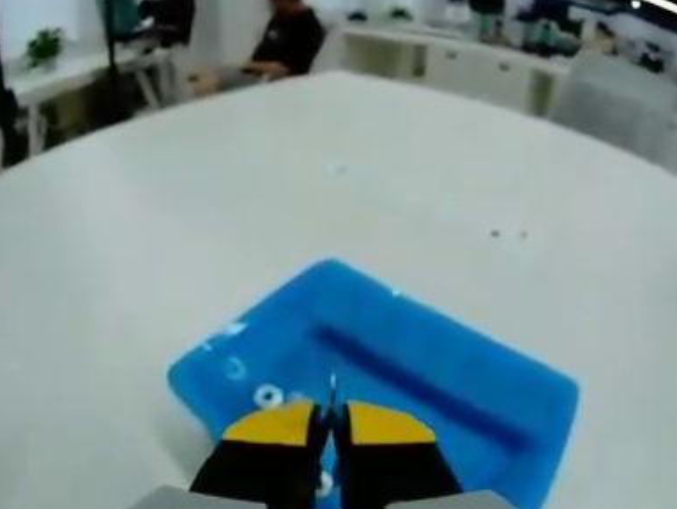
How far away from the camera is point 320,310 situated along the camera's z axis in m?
0.236

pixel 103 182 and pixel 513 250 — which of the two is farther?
pixel 103 182

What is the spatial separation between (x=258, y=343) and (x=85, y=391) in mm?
126

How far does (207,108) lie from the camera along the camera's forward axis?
2.243 ft

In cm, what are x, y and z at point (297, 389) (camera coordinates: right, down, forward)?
(-2.4, 8.1, 21.4)

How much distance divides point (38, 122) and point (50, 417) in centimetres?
189.2

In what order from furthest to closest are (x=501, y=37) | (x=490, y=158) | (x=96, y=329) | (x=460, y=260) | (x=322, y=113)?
(x=501, y=37) → (x=322, y=113) → (x=490, y=158) → (x=460, y=260) → (x=96, y=329)

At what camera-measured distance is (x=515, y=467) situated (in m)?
0.169

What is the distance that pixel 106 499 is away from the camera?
141 mm

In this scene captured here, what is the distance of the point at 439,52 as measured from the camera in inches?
86.11

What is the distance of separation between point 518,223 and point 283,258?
0.830 ft

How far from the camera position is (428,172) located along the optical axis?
465 millimetres

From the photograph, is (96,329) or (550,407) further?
(96,329)

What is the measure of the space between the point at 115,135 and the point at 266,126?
28.4cm

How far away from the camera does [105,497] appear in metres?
0.142

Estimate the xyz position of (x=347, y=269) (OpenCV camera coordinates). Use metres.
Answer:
(0.005, 0.009, 0.223)

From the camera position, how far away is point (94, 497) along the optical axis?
0.140m

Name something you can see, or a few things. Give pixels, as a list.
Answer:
- tweezers [333,389]
